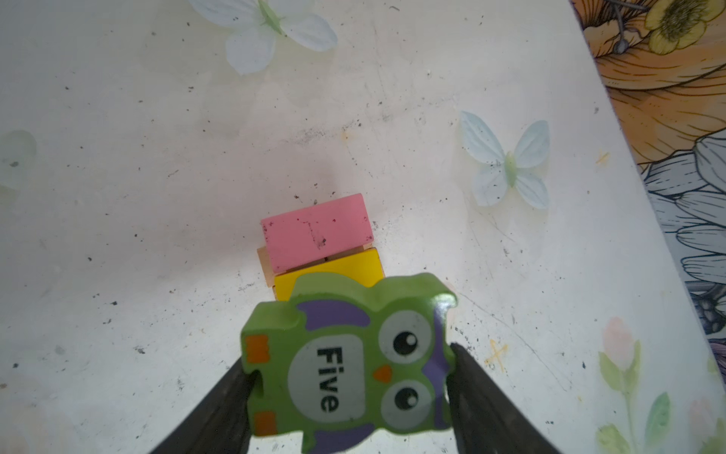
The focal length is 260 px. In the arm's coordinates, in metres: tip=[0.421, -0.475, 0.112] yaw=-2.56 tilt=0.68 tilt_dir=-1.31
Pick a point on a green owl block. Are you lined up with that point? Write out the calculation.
Green owl block: pixel (345, 354)
Spot straight below the gripper: (352, 366)
Error right in the picture ≈ -0.006 m
Error up in the picture ≈ 0.007 m
Picture right, in the arm's axes = (cos(yaw), sin(yaw)) = (cos(-2.56), sin(-2.56)) = (-0.836, -0.549)
Picture up, in the arm's axes = (-sin(yaw), cos(yaw)) = (0.549, -0.836)
Move = error right × picture right + error up × picture up = -0.006 × (-0.836, -0.549) + 0.007 × (0.549, -0.836) = (0.009, -0.003) m
New position = tip + move = (0.421, -0.475) + (0.009, -0.003) = (0.430, -0.478) m
Length of the move = √(0.009² + (-0.003)²) = 0.009 m
Lined up (within 0.02 m)? 0.009 < 0.02, so yes
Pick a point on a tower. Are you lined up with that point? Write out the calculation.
Tower: pixel (314, 243)
Spot straight below the gripper: (352, 366)
Error right in the picture ≈ -0.009 m
Error up in the picture ≈ 0.046 m
Picture right, in the arm's axes = (cos(yaw), sin(yaw)) = (cos(-2.56), sin(-2.56)) = (-0.836, -0.549)
Picture up, in the arm's axes = (-sin(yaw), cos(yaw)) = (0.549, -0.836)
Move = error right × picture right + error up × picture up = -0.009 × (-0.836, -0.549) + 0.046 × (0.549, -0.836) = (0.033, -0.034) m
New position = tip + move = (0.421, -0.475) + (0.033, -0.034) = (0.454, -0.509) m
Length of the move = √(0.033² + (-0.034)²) = 0.047 m
Lined up (within 0.02 m)? 0.047 ≥ 0.02, so no
